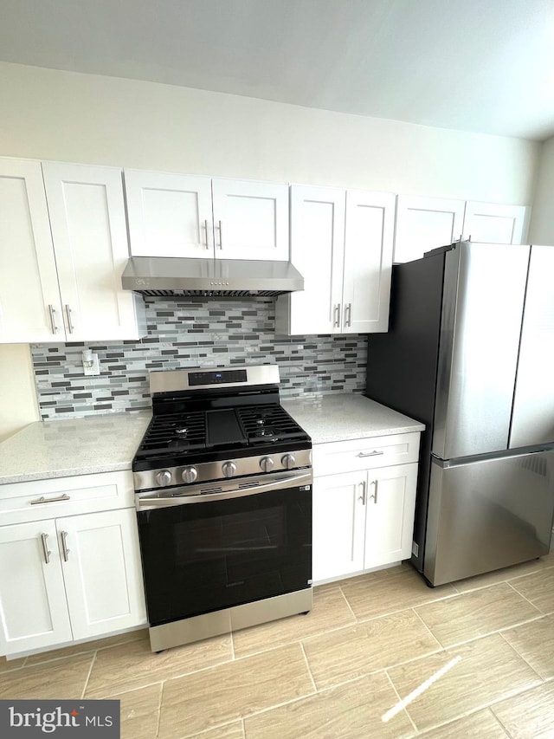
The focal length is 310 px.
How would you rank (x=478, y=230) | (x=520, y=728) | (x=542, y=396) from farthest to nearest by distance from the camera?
(x=478, y=230)
(x=542, y=396)
(x=520, y=728)

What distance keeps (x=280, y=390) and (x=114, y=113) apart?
1.85 meters

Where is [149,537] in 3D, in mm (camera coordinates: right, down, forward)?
(-563, 740, 1361)

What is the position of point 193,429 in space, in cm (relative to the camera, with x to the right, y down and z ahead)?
(-44, 32, 164)

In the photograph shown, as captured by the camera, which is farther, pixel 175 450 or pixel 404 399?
pixel 404 399

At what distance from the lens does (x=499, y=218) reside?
2.07 m

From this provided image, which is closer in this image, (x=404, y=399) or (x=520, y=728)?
(x=520, y=728)

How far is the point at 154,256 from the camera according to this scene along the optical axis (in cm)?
159

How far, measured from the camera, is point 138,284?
142cm

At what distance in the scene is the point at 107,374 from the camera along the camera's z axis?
6.18ft

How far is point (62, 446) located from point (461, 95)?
2.88 m

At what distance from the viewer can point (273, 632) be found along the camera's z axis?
1583 millimetres

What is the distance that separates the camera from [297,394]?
7.34 feet

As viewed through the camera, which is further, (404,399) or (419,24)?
(404,399)

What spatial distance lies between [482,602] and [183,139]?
3.11 meters

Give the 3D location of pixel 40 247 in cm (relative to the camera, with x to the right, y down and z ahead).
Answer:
(-113, -58, 148)

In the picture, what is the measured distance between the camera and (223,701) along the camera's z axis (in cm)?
128

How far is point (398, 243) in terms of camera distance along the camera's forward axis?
1.92m

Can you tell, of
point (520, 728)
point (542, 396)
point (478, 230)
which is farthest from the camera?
point (478, 230)

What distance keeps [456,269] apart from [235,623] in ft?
6.71

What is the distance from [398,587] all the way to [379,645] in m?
0.40

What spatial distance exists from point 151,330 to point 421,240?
70.3 inches

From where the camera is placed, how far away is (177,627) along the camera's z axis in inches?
57.7
